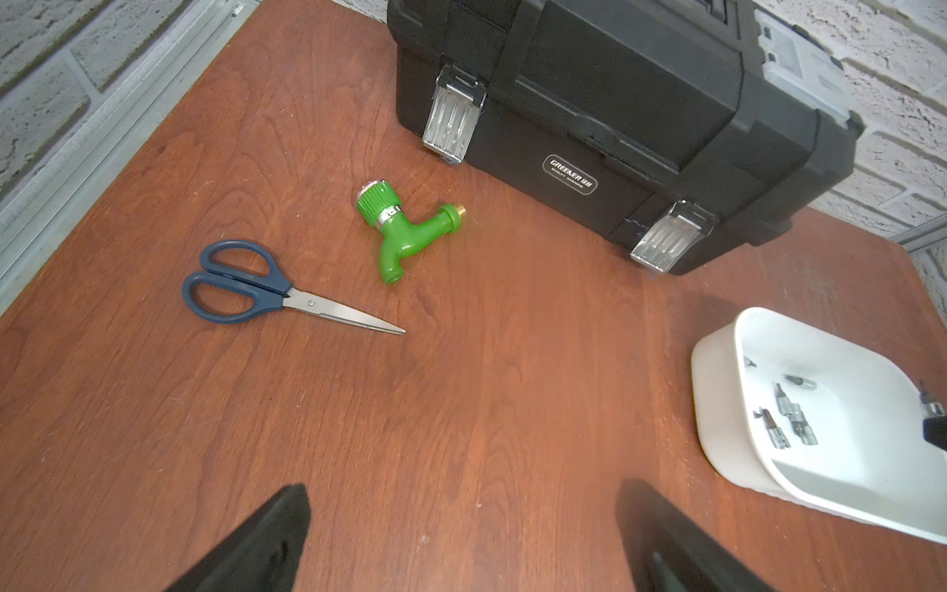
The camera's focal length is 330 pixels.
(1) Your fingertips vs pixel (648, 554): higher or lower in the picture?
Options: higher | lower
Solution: higher
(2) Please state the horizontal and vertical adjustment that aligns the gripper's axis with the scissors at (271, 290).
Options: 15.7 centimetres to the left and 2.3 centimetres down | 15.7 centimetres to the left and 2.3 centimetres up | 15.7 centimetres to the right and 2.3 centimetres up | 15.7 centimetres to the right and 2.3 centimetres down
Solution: 15.7 centimetres to the left and 2.3 centimetres down
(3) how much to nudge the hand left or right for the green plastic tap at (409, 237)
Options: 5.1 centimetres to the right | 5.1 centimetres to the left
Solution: 5.1 centimetres to the left
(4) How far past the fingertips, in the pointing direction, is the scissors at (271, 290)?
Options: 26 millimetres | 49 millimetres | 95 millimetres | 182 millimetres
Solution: 182 millimetres
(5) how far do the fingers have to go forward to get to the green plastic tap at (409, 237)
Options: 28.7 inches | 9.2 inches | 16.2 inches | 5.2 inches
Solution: 9.2 inches
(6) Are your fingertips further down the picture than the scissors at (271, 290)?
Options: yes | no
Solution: yes
